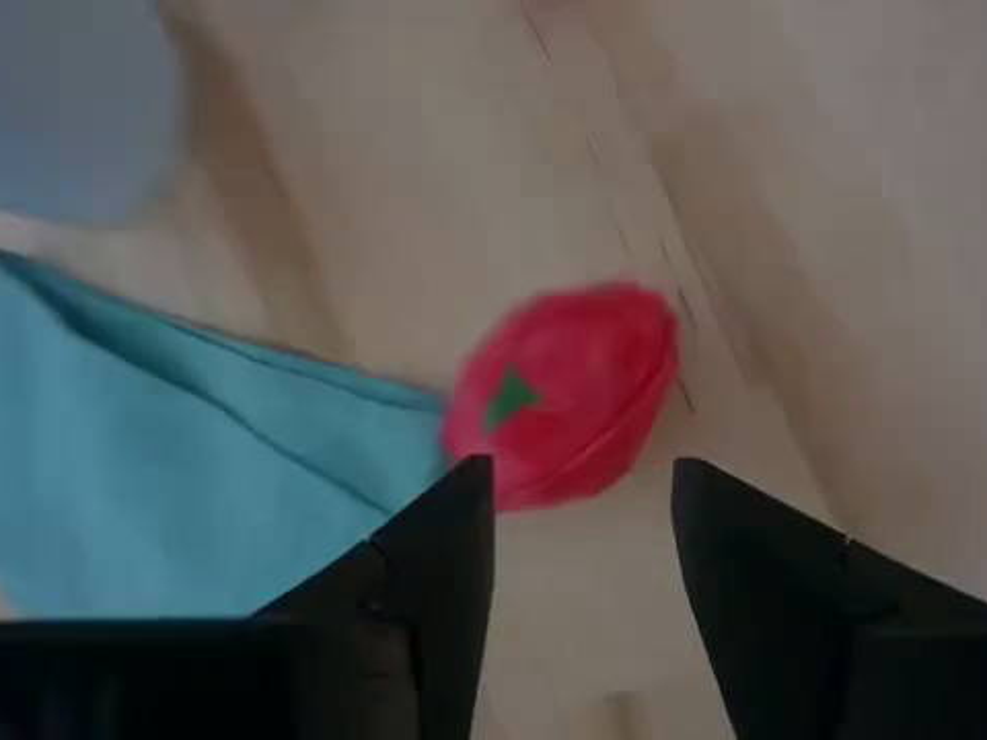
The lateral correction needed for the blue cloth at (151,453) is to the left.
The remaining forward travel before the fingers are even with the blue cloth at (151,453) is 114 mm.
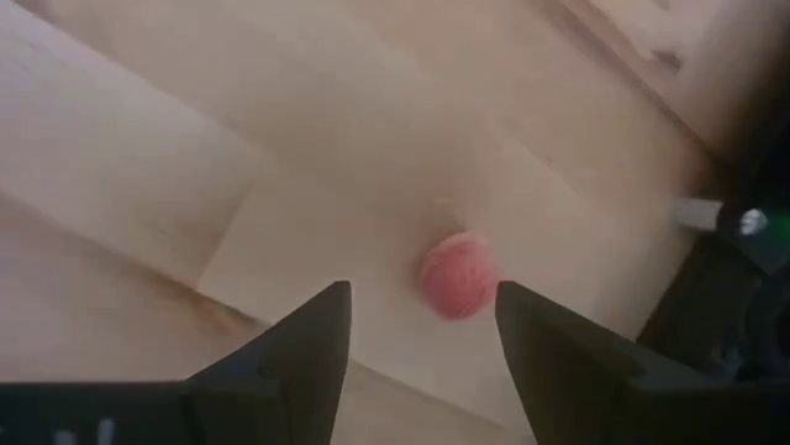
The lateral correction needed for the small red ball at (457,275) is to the right.
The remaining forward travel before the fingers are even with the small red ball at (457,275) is 28 mm.
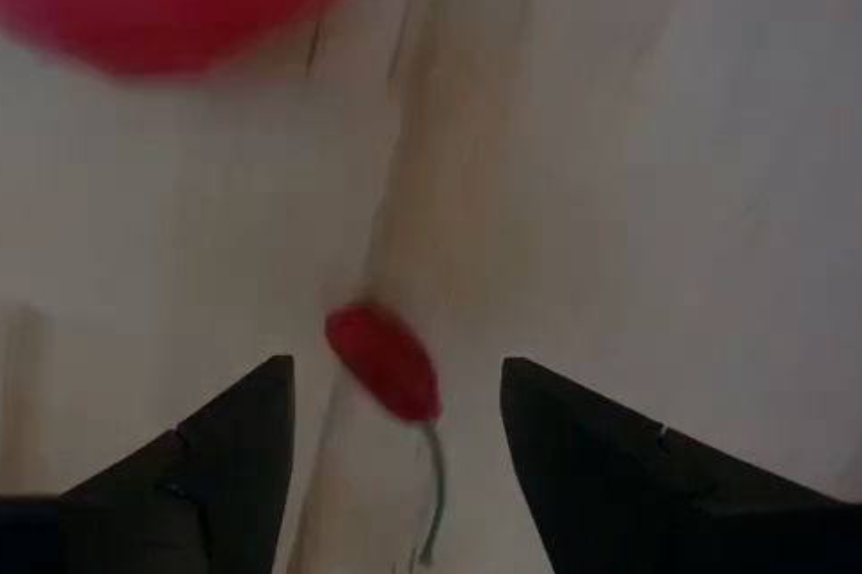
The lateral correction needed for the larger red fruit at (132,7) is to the left.
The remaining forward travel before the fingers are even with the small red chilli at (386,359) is 19 mm.
